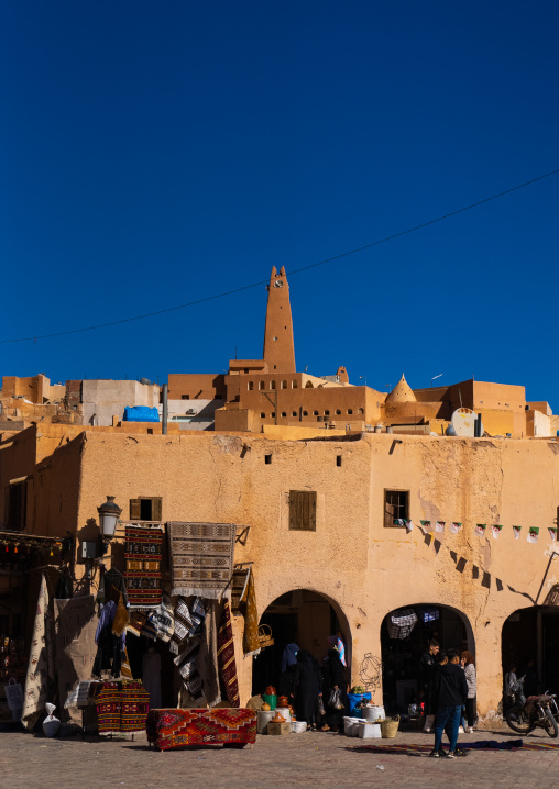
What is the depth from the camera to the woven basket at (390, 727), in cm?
1461.7
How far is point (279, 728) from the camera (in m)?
14.87
